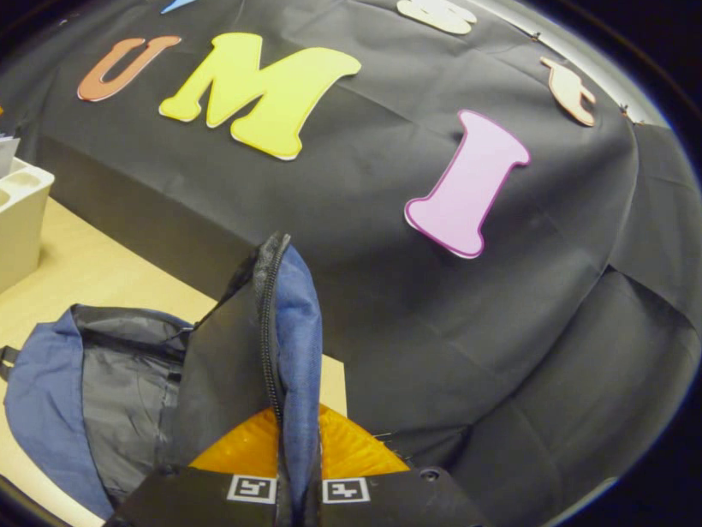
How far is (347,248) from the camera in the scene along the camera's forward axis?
0.499 metres

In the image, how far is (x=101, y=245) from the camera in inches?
18.20

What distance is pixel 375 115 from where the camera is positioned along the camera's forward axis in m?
0.453

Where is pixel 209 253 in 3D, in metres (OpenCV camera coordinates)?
(-0.277, -0.031, 0.509)

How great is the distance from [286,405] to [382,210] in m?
0.423

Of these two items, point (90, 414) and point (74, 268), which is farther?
point (74, 268)

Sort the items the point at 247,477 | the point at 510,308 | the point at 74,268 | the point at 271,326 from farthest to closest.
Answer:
the point at 510,308, the point at 74,268, the point at 271,326, the point at 247,477

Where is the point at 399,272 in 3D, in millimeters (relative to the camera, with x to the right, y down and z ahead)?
(89, 15, 510)

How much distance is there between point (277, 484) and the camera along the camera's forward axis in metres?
0.054

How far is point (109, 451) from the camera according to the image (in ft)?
0.448

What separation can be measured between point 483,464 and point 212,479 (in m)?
0.702

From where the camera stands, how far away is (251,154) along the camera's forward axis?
46.6cm

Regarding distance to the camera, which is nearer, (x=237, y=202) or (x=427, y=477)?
(x=427, y=477)

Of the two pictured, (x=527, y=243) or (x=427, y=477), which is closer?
(x=427, y=477)

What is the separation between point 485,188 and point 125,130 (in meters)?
0.777

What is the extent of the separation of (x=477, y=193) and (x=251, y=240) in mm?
423

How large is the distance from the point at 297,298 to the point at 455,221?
1.367ft

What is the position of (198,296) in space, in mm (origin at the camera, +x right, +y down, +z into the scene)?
(-329, 74, 542)

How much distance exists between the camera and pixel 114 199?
466 mm

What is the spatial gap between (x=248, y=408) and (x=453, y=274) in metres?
0.467

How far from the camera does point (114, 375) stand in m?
0.222

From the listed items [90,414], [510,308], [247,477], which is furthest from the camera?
[510,308]

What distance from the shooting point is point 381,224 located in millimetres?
484
